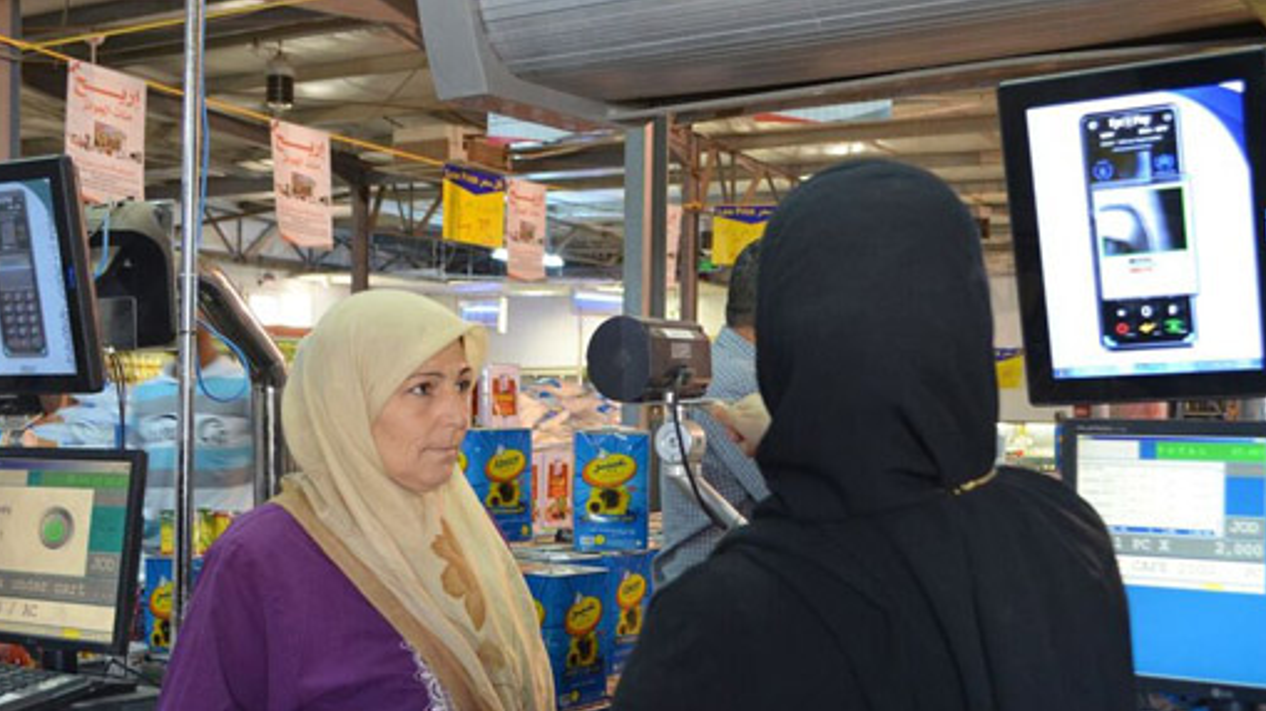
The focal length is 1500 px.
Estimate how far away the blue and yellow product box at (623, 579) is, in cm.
348.0
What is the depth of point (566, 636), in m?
3.242
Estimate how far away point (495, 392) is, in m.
6.094
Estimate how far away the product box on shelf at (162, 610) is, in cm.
339.6
